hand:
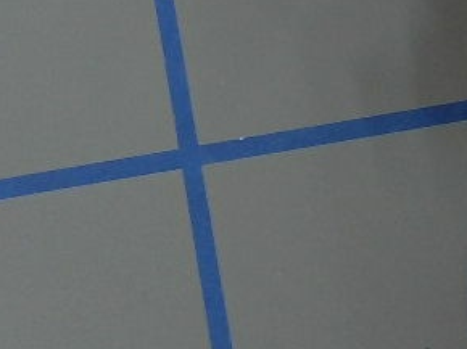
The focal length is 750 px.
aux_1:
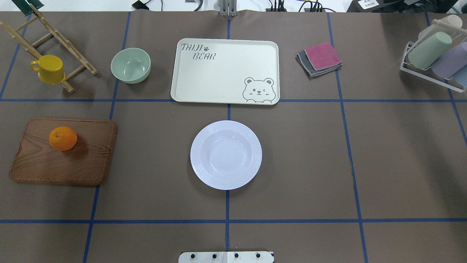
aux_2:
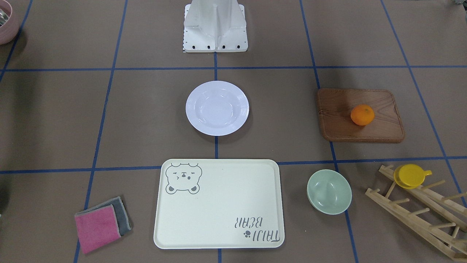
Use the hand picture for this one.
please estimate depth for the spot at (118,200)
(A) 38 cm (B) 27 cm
A
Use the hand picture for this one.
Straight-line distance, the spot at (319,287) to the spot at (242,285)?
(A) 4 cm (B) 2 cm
A
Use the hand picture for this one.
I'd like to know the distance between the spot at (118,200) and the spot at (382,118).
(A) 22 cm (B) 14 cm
B
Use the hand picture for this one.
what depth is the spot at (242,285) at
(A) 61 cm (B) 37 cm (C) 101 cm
B
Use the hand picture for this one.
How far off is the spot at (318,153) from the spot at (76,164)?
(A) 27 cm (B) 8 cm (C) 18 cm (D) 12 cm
D
